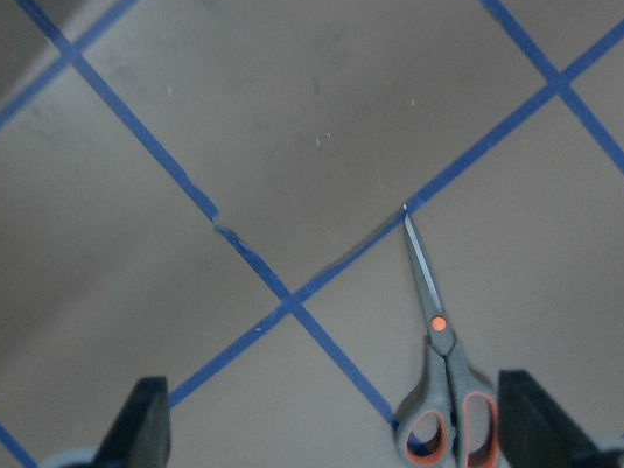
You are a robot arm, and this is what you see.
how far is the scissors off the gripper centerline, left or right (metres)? Right by 0.103 m.
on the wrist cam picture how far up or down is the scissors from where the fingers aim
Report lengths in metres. Down by 0.117 m.
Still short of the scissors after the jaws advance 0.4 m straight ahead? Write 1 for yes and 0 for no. 0
